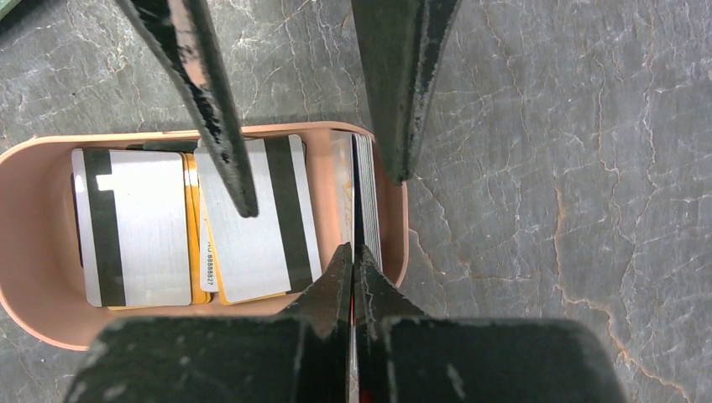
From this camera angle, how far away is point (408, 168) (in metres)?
0.100

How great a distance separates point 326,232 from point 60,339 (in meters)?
0.139

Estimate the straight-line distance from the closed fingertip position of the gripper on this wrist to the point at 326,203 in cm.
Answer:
6.3

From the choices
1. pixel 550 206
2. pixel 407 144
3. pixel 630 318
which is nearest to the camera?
pixel 407 144

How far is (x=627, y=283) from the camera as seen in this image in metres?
0.249

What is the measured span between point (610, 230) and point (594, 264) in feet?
0.082

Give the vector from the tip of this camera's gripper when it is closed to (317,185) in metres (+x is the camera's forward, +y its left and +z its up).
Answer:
(0.057, 0.019, 0.026)

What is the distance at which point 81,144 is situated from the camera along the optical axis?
6.72 inches

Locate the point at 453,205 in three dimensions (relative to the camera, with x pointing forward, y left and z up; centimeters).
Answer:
(22.4, -6.1, -0.2)

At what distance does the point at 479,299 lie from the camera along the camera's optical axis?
0.239m

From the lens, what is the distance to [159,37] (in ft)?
0.204

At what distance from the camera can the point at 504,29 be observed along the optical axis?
206 millimetres

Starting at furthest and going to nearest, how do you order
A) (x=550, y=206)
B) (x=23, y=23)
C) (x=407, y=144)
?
(x=550, y=206), (x=23, y=23), (x=407, y=144)

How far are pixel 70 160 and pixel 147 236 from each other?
53 millimetres

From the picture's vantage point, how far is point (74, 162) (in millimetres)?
182

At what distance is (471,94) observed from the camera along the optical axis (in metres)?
0.211

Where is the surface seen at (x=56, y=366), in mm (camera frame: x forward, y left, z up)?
(217, 180, -99)

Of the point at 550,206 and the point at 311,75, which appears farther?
the point at 550,206

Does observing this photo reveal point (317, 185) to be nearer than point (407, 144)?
No

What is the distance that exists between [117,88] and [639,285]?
13.78 inches

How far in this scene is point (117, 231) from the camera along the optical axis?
0.630 ft

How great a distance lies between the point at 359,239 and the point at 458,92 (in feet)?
0.401

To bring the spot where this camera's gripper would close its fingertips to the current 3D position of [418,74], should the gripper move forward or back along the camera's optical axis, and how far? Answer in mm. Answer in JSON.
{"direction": "back", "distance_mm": 68}

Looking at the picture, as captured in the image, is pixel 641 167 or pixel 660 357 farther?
pixel 660 357

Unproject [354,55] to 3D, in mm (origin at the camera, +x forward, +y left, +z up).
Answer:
(200, 0, 81)

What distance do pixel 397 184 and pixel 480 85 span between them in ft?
0.452

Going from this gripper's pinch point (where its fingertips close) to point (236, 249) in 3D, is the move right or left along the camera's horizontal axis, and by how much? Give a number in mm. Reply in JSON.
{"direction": "left", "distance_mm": 62}
